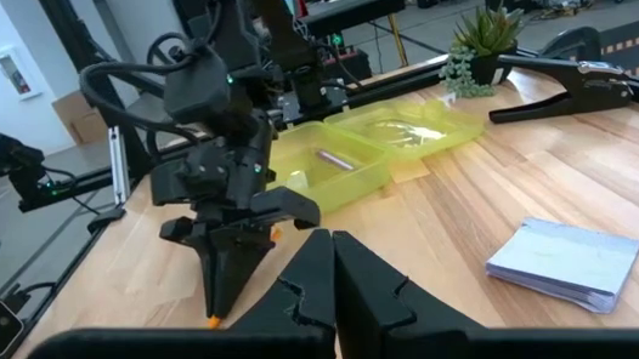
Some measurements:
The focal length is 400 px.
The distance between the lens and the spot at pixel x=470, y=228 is 14.0 inches.
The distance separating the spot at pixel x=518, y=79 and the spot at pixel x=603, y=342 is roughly 26.9 inches.
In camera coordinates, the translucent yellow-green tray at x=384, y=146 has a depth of 18.8 inches.
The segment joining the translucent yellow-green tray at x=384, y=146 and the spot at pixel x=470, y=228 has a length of 6.2 inches.
